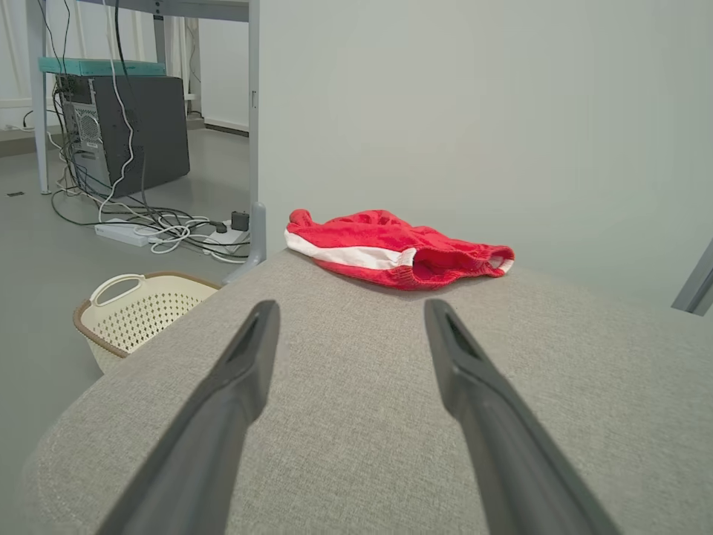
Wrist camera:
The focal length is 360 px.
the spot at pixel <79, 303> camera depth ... 101.5 centimetres
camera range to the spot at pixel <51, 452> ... 21.7 centimetres
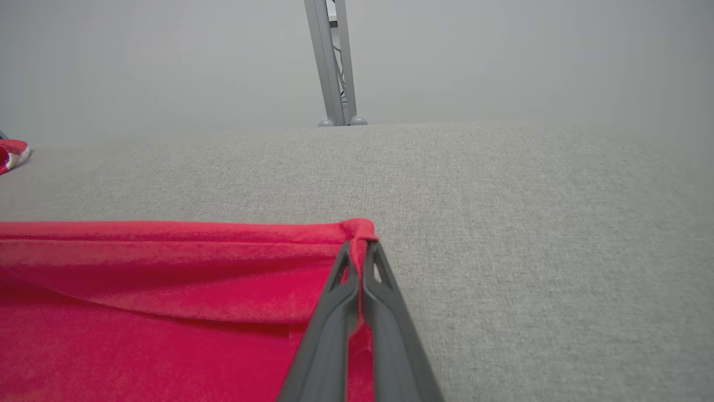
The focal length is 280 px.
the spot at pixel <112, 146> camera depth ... 35.5 centimetres
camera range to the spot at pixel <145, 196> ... 24.3 centimetres
